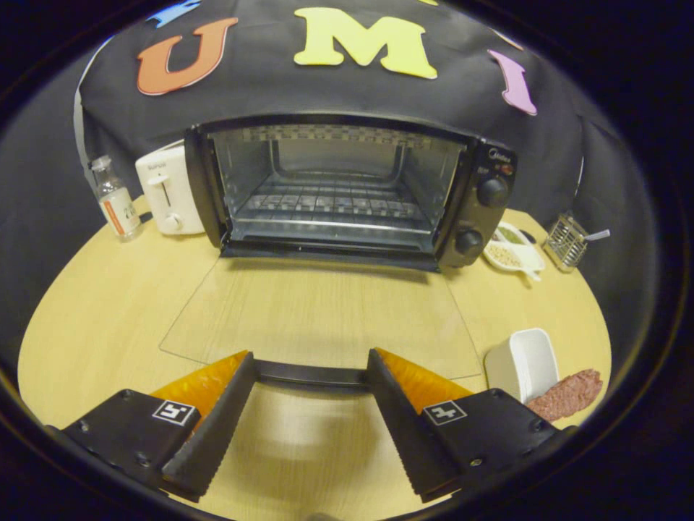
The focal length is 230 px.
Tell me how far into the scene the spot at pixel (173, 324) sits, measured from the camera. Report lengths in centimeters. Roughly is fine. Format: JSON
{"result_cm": 19}
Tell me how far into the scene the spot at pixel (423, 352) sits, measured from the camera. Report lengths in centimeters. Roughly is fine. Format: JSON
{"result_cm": 20}
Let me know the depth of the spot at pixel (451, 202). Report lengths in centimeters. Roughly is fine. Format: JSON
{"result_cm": 23}
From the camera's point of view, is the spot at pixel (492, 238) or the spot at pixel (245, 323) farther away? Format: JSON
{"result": "spot at pixel (492, 238)"}
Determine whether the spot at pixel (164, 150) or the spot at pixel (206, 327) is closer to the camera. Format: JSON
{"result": "spot at pixel (206, 327)"}
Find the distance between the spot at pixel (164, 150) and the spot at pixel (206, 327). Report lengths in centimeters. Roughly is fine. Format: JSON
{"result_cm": 34}
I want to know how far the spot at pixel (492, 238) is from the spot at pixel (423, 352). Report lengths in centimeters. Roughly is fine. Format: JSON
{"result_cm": 30}
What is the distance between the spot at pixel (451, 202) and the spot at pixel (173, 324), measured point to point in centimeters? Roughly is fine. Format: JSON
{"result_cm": 34}
